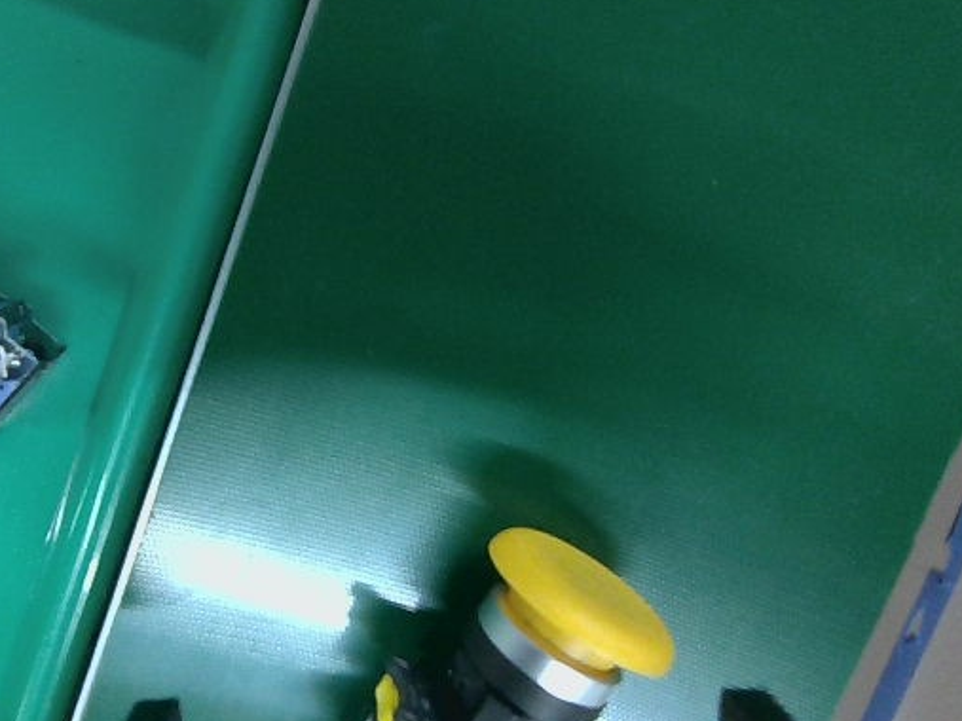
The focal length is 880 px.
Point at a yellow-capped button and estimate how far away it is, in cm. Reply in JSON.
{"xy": [585, 615], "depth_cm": 15.4}
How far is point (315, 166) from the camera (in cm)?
15.9
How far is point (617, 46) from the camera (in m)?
0.159
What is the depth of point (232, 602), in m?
0.173
